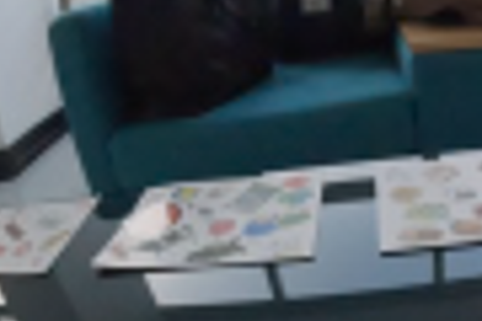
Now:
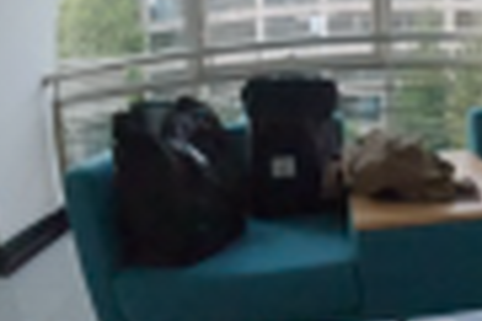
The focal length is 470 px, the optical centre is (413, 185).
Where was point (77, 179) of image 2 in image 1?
[66, 25]
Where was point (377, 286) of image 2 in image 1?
[438, 125]
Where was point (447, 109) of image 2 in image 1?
out of view
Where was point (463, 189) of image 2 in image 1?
out of view
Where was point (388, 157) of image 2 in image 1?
out of view
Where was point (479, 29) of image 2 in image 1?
out of view
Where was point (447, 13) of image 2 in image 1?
out of view
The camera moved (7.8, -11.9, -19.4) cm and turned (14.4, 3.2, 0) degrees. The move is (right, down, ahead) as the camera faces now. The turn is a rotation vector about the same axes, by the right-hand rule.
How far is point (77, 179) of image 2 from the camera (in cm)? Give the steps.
Same point in image 1: (66, 25)
Lens distortion: too large to triangulate
Estimated depth ≈ 86.4 cm
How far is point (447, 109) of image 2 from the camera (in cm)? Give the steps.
Same point in image 1: out of view, so can't triangulate
Estimated depth ≈ 307.0 cm
